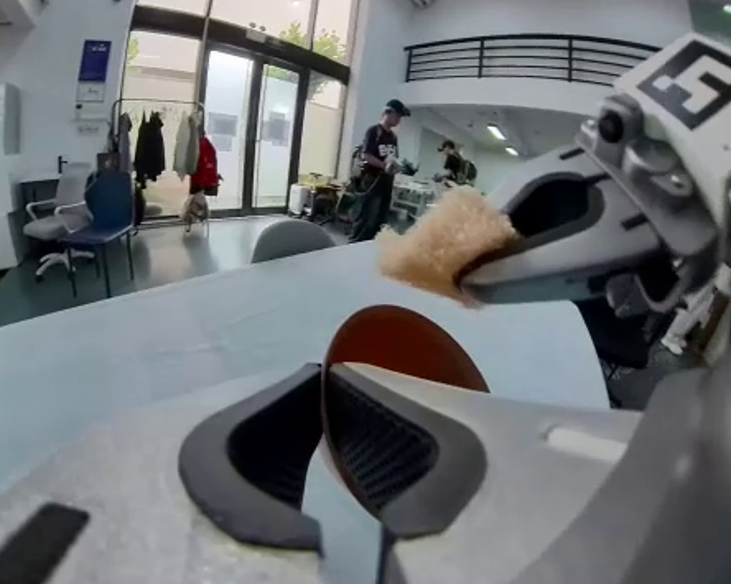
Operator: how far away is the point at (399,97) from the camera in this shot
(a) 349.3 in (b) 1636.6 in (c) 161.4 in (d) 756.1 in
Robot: c
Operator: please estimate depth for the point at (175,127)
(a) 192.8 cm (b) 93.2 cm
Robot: a
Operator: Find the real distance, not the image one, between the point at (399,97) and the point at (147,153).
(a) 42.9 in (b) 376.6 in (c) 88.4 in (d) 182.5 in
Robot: d
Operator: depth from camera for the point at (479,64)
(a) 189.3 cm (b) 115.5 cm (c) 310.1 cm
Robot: c
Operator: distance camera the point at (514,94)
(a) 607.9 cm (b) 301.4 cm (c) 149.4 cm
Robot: b
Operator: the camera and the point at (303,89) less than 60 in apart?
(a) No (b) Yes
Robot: a
